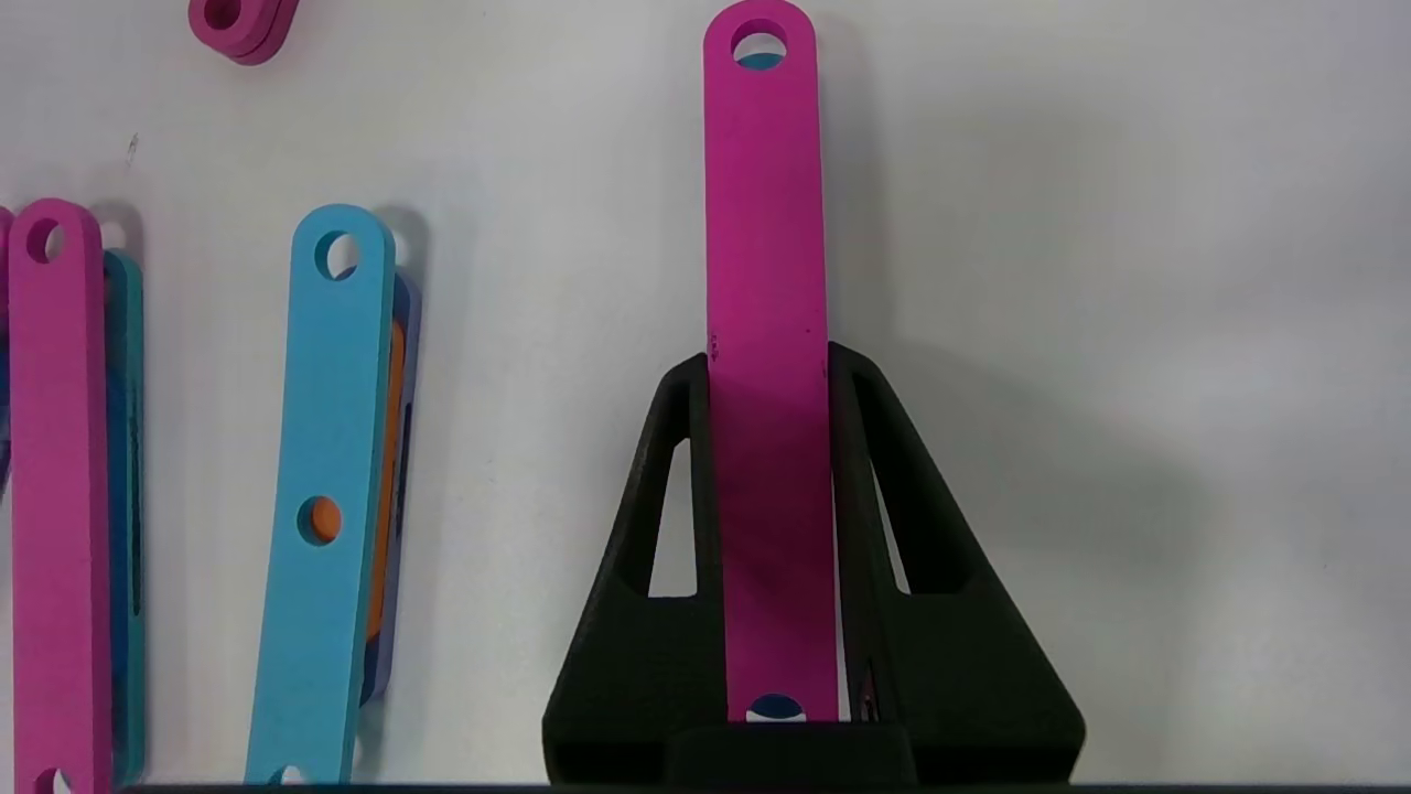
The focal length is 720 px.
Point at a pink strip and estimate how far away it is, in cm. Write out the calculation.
Pixel: (767, 220)
Edge pixels: (708, 365), (828, 358)
Size in pixels = √((828 − 708)² + (365 − 358)²) = 120 px
True size ≈ 2.0 cm
Depth = focal length × true size ÷ size in pixels = 720 × 2.0 ÷ 120 = 12.0 cm
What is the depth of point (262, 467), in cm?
15.0
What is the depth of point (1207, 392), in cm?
11.8
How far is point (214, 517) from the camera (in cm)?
15.1
